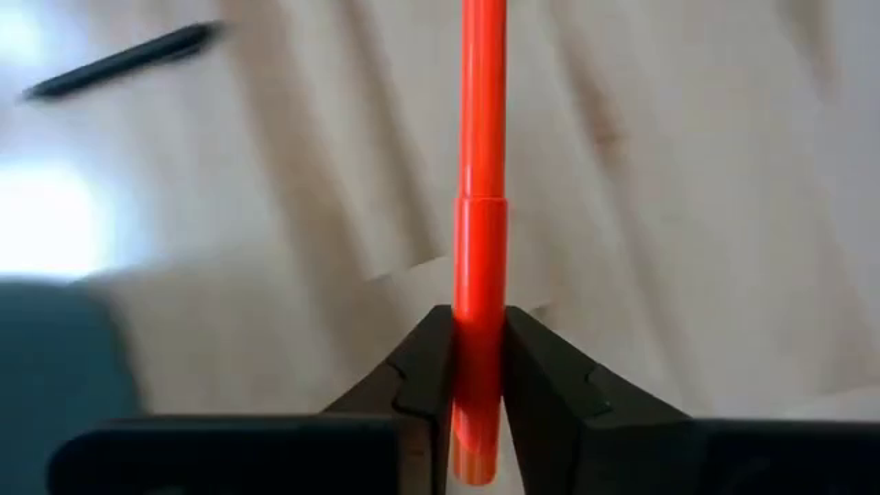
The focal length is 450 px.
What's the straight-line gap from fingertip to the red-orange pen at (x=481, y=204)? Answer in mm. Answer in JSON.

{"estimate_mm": 34}

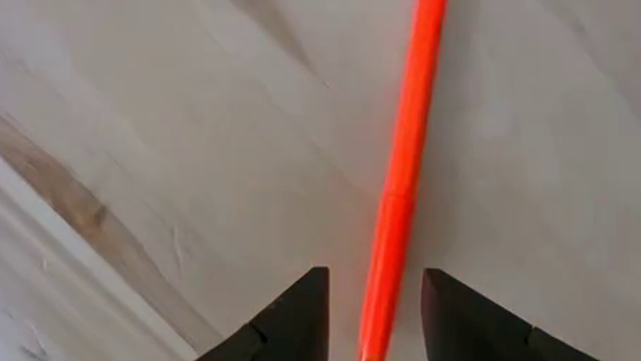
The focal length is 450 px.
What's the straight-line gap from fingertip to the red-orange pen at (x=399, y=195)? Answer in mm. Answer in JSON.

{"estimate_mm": 48}

